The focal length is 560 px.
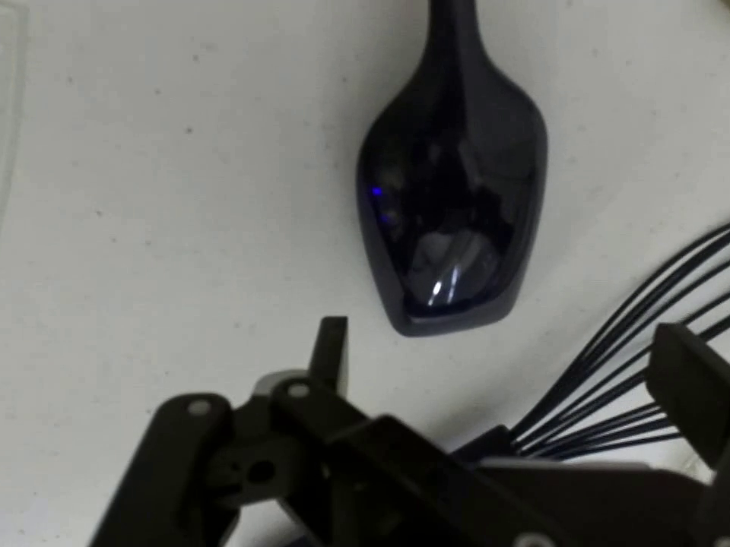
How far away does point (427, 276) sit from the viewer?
0.527 feet

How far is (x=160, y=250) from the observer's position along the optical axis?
16.3cm

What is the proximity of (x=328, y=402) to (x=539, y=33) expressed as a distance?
11.2 centimetres

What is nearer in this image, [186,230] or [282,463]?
[282,463]

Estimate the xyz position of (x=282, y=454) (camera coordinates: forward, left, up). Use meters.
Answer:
(0.115, 0.017, -0.037)

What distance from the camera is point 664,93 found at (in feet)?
0.522

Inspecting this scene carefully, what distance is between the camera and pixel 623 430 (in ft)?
0.649

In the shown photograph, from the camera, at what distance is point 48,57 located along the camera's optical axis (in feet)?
0.455

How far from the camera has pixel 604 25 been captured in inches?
5.87

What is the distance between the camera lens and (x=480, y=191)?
146 millimetres

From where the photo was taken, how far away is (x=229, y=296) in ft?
0.564

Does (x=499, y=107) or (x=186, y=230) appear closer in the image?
(x=499, y=107)

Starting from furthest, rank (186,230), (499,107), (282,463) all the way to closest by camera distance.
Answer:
(186,230)
(499,107)
(282,463)

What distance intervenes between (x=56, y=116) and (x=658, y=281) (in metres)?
0.188

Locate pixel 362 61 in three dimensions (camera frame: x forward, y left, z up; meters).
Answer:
(0.147, 0.001, 0.056)

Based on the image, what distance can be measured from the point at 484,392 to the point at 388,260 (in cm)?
7.1

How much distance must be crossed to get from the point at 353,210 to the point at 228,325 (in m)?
0.054

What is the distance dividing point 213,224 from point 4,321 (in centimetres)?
6.6

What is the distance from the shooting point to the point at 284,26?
141 millimetres

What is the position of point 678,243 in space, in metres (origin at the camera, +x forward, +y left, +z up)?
(0.181, -0.105, 0.010)

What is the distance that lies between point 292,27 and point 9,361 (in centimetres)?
12.7

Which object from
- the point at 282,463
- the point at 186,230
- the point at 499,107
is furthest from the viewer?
the point at 186,230

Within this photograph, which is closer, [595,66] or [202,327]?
[595,66]
